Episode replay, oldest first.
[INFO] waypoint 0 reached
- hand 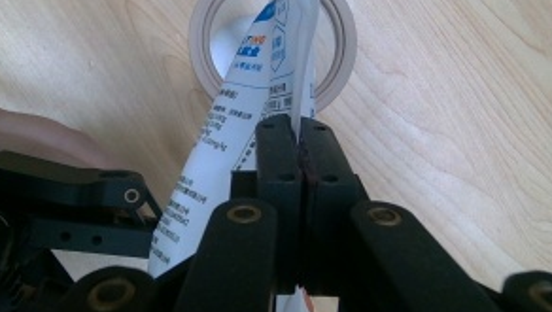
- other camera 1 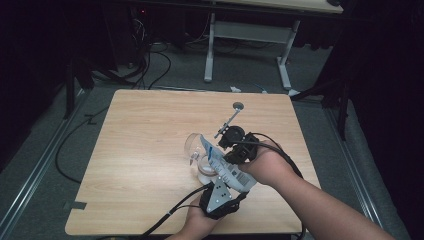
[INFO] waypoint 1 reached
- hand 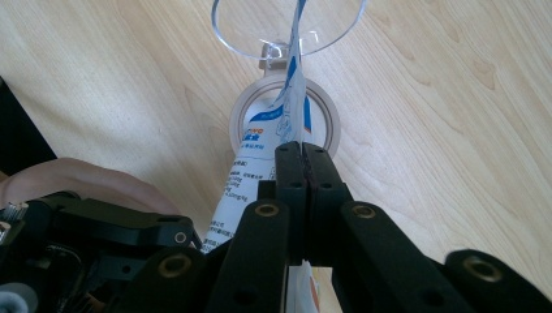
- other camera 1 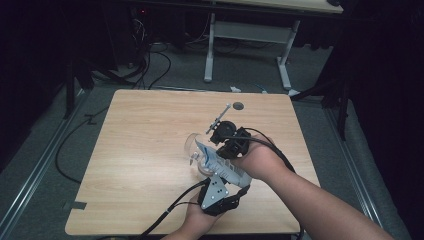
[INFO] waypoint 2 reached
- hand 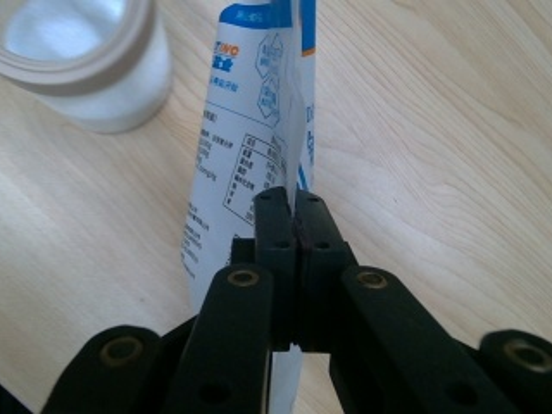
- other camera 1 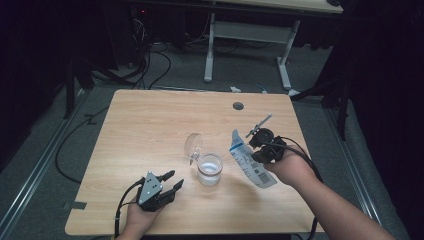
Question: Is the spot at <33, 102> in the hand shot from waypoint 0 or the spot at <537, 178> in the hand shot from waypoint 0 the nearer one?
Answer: spot at <33, 102> in the hand shot from waypoint 0

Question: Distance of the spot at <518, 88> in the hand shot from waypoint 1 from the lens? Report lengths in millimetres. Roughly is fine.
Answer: 318

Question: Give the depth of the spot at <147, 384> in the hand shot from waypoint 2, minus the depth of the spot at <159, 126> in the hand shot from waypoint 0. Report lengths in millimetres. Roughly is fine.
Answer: -223

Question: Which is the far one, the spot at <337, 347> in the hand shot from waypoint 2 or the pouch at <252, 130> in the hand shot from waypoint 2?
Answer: pouch at <252, 130> in the hand shot from waypoint 2

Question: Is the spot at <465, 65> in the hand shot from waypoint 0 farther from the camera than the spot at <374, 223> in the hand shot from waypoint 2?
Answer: yep

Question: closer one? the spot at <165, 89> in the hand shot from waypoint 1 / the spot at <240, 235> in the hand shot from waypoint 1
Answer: spot at <240, 235> in the hand shot from waypoint 1

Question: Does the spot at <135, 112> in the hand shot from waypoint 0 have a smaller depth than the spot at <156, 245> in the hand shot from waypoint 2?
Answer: nope

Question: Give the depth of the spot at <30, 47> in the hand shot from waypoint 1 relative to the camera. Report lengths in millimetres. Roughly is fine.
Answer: 272

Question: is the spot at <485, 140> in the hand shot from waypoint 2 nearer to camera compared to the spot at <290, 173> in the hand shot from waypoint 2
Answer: nope

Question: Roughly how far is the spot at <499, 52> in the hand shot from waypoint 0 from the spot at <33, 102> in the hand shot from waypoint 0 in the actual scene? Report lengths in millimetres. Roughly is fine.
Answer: 328

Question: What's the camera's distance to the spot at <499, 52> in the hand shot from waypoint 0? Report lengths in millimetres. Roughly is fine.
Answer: 299

